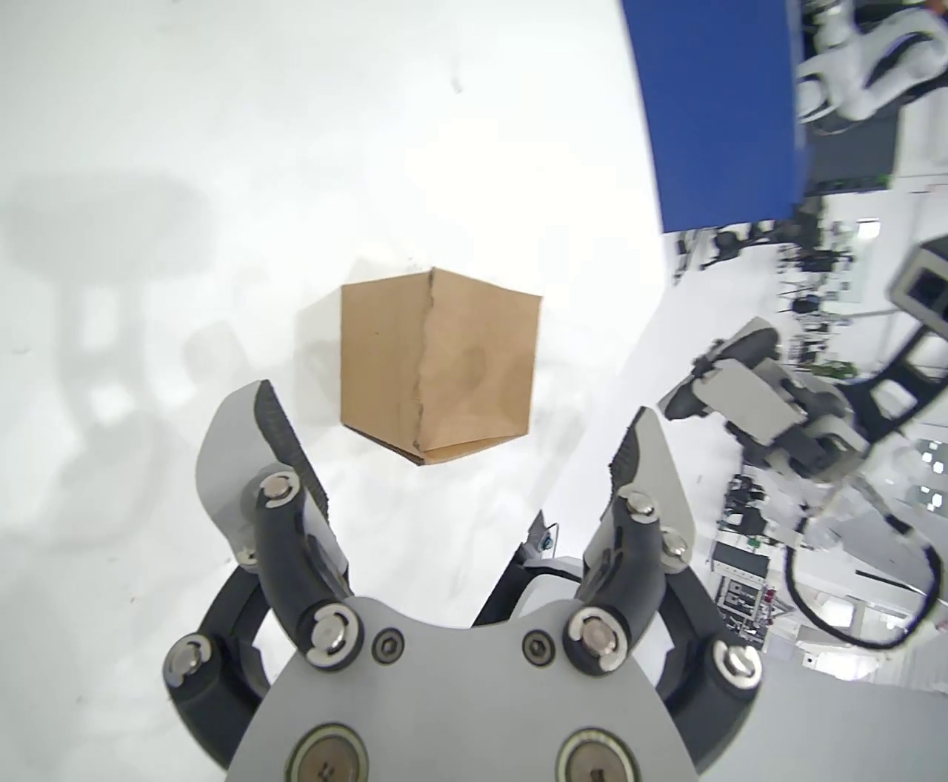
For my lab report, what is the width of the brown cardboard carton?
My estimate is 0.107 m.

